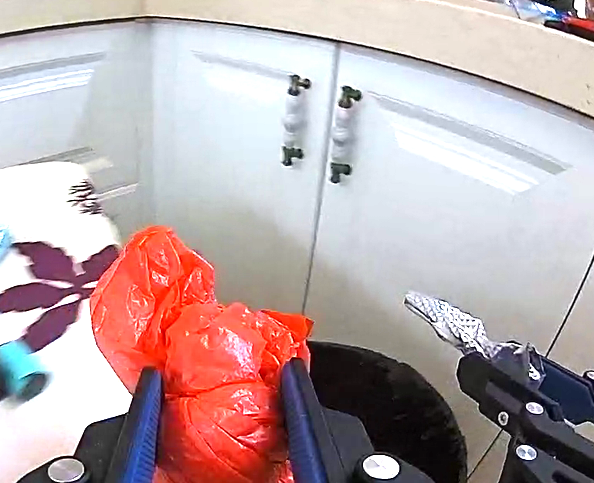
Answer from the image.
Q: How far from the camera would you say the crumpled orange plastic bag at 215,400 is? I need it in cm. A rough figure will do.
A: ~10 cm
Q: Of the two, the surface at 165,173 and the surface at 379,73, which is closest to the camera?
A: The surface at 379,73
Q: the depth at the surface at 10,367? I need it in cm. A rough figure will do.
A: ~18 cm
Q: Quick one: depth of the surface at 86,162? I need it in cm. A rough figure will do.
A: ~76 cm
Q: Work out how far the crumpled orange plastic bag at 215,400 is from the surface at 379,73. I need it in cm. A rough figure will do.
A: ~46 cm
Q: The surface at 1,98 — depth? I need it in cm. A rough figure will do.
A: ~59 cm
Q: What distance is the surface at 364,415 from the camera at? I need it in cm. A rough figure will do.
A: ~49 cm
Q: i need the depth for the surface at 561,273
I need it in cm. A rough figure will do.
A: ~42 cm
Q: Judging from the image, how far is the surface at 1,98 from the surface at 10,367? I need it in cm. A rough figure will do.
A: ~59 cm
